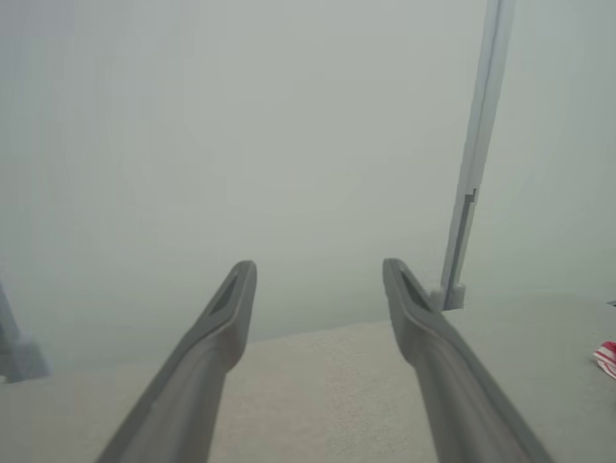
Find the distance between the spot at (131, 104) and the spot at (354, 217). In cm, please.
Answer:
Around 47.0 cm, point to point.
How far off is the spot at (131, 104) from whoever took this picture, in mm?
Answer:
564 mm.
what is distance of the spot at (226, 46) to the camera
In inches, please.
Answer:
Somewhere near 22.4 in.
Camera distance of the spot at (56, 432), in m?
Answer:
It's about 0.310 m away.
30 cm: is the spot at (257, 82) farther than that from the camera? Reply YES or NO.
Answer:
YES
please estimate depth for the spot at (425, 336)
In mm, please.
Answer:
72 mm, roughly.
